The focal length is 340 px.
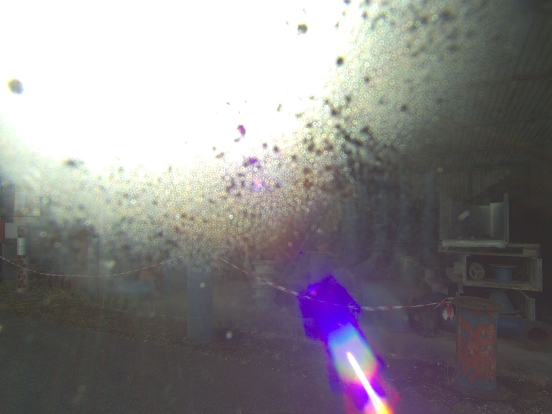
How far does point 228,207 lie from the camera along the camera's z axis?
61.0 ft

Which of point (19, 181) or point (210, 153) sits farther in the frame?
point (210, 153)

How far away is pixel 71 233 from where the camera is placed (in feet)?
26.6

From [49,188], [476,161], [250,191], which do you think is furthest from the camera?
[250,191]

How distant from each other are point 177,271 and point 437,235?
5.52 metres

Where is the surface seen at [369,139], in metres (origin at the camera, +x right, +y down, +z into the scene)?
(3.51, -2.42, 12.67)

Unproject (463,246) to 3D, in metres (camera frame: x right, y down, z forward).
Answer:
(2.51, 0.50, 4.49)

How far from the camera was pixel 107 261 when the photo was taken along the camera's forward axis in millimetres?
6465

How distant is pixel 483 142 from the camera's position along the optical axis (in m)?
13.0

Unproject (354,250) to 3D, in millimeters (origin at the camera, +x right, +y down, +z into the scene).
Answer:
(1592, 849, 6785)

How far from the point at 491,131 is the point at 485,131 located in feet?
0.83

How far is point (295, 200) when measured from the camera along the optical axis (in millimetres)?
20069

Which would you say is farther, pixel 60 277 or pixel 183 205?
pixel 183 205

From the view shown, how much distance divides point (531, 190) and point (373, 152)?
848cm

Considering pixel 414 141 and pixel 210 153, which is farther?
pixel 210 153

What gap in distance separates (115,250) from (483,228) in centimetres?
715

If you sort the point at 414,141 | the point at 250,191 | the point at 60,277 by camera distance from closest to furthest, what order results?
1. the point at 60,277
2. the point at 414,141
3. the point at 250,191

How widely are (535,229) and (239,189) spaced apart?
16.9 meters

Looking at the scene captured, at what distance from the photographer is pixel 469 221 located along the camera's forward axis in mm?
6520

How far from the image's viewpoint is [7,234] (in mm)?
9674

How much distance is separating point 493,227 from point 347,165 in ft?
38.0

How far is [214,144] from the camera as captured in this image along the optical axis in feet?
49.9

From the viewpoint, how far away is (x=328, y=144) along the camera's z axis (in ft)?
46.8
